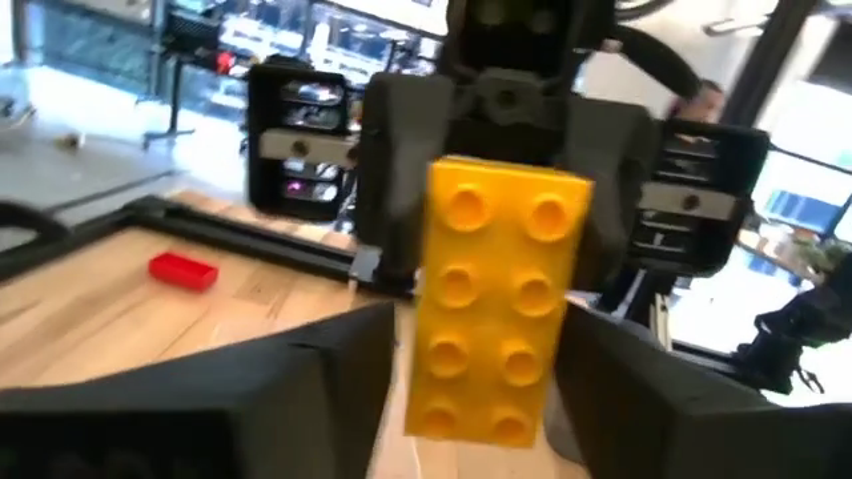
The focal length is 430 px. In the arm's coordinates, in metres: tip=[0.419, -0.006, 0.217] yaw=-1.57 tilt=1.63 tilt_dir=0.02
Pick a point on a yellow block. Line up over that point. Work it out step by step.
Yellow block: pixel (507, 208)
Where the gripper would land: below the image
Offset right in the image ≈ -0.004 m
Offset up in the image ≈ -0.014 m, ignoring height (the point only appears above the landing spot because of the viewpoint)
Image right, in the arm's axes = (cos(yaw), sin(yaw)) = (cos(-1.57), sin(-1.57)) = (0.001, -1.000)
Image up, in the arm's axes = (-sin(yaw), cos(yaw)) = (1.000, 0.001)
Move = offset right * image right + offset up * image up = -0.004 * (0.001, -1.000) + (-0.014) * (1.000, 0.001) = (-0.014, 0.004) m
New position = tip + move = (0.419, -0.006) + (-0.014, 0.004) = (0.405, -0.002) m
Length of the move = sqrt((-0.014)^2 + 0.004^2) = 0.015 m
Lined up before moving (within 0.02 m)? 0.015 < 0.02, so yes
